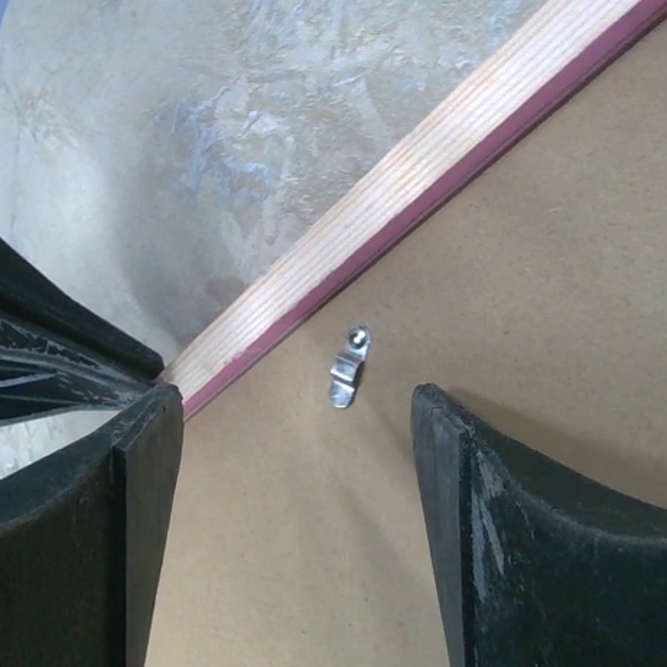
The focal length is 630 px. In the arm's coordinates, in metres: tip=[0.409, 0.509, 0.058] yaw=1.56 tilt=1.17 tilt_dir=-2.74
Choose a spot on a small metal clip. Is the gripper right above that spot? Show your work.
Small metal clip: at (344, 371)
Going straight down, the gripper lands at: (373, 395)
Gap right in the picture ~ -0.007 m
Gap up in the picture ~ 0.007 m
Picture right, in the arm's axes = (cos(yaw), sin(yaw)) = (cos(1.56), sin(1.56)) = (0.011, 1.000)
Picture up, in the arm's axes = (-sin(yaw), cos(yaw)) = (-1.000, 0.011)
Move = gap right * picture right + gap up * picture up = -0.007 * (0.011, 1.000) + 0.007 * (-1.000, 0.011) = (-0.007, -0.007) m
New position = tip + move = (0.409, 0.509) + (-0.007, -0.007) = (0.402, 0.502) m
Length of the move = sqrt((-0.007)**2 + (-0.007)**2) = 0.010 m
Lined up (within 0.02 m)? 0.010 < 0.02, so yes
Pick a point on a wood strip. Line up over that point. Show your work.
Wood strip: at (608, 6)
Going straight down, the gripper lands at: (373, 395)
Gap right in the picture ~ 0.068 m
Gap up in the picture ~ 0.079 m
Picture right, in the arm's axes = (cos(yaw), sin(yaw)) = (cos(1.56), sin(1.56)) = (0.011, 1.000)
Picture up, in the arm's axes = (-sin(yaw), cos(yaw)) = (-1.000, 0.011)
Move = gap right * picture right + gap up * picture up = 0.068 * (0.011, 1.000) + 0.079 * (-1.000, 0.011) = (-0.078, 0.069) m
New position = tip + move = (0.409, 0.509) + (-0.078, 0.069) = (0.331, 0.578) m
Length of the move = sqrt((-0.078)**2 + 0.069**2) = 0.104 m
Lined up already (within 0.02 m)? 0.104 >= 0.02, so no
